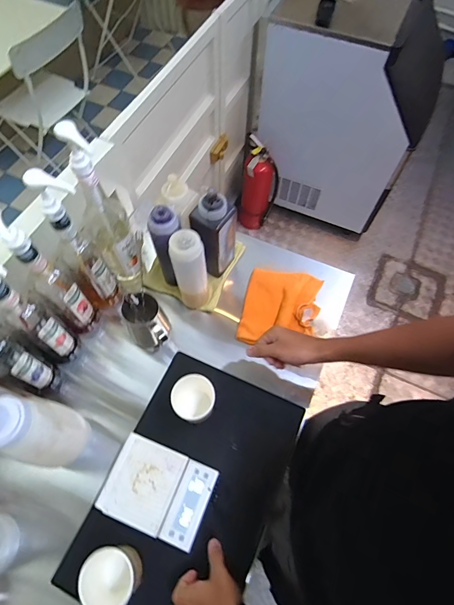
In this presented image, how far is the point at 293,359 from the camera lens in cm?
59.2

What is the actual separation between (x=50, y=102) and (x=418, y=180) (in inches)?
77.66

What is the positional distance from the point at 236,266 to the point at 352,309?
97.4 cm

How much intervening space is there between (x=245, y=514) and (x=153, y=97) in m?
1.193

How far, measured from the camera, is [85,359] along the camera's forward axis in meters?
0.834

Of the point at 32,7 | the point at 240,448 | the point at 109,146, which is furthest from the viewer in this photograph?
the point at 32,7

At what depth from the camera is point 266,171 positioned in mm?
1523

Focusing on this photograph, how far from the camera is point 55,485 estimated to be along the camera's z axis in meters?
1.101

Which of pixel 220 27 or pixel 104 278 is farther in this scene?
pixel 220 27

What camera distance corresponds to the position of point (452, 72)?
209.8 cm

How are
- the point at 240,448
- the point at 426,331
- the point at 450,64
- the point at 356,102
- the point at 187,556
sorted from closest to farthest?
the point at 426,331 < the point at 187,556 < the point at 240,448 < the point at 356,102 < the point at 450,64

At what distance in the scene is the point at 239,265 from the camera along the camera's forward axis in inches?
35.86

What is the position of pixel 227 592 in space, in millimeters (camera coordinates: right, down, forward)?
(0, 406, 492)

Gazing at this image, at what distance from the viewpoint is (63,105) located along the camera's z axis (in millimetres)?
1791

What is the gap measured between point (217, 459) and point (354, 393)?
995 millimetres

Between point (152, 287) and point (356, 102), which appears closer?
point (152, 287)

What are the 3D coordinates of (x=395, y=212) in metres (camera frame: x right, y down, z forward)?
(0.905, -0.481, 1.886)

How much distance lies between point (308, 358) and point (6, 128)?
6.697ft

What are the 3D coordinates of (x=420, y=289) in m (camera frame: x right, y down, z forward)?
(0.936, -0.061, 1.702)

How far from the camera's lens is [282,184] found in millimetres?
1691

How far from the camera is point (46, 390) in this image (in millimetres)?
731

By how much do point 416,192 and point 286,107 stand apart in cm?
93.3

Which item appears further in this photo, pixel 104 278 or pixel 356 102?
pixel 356 102
